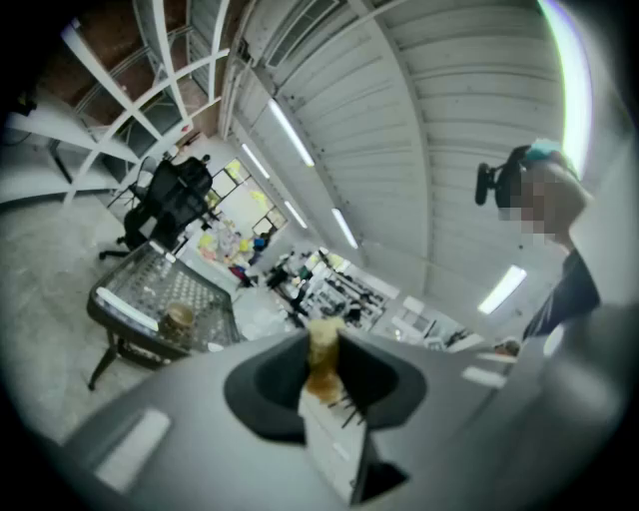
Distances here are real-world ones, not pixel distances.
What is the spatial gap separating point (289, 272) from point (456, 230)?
402.0 cm

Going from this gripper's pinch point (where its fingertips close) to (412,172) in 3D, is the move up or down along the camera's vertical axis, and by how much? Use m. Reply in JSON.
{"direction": "up", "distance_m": 1.036}

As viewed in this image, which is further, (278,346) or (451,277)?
(451,277)

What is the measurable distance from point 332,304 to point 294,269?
1544 millimetres

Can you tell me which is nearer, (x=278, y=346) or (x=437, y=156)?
(x=278, y=346)

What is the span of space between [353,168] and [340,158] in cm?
26.7

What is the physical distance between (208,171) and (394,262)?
140.90 inches

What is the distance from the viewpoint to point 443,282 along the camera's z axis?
242.6cm

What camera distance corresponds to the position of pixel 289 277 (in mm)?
4395

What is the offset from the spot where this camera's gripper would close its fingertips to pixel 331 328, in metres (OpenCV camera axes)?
(0.001, 0.003, -0.003)

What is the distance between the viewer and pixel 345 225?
2.955 meters

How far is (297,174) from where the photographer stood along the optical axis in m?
3.373

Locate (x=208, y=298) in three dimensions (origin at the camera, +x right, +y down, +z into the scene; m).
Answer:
(-0.617, 0.242, 0.694)

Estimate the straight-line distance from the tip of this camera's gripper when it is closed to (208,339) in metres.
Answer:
0.647

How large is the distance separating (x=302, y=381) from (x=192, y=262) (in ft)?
3.273

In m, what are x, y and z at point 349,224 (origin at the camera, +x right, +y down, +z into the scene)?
(0.676, -0.713, 3.352)

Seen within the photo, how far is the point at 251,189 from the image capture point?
4852 mm

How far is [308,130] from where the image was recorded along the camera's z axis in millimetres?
2038

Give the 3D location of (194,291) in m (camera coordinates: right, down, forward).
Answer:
(-0.655, 0.192, 0.631)

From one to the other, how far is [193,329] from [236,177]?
547.2 cm

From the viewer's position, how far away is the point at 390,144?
1.395m

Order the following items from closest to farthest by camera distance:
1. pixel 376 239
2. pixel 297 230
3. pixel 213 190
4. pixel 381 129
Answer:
pixel 381 129 < pixel 376 239 < pixel 213 190 < pixel 297 230

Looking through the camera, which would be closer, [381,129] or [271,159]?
[381,129]

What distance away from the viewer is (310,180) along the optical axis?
126.75 inches

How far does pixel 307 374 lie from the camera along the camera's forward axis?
9.8 centimetres

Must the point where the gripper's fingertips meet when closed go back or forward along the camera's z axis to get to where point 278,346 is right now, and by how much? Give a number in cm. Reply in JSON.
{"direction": "back", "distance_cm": 3.6}

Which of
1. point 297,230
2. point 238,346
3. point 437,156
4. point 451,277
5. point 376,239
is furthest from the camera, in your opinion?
point 297,230
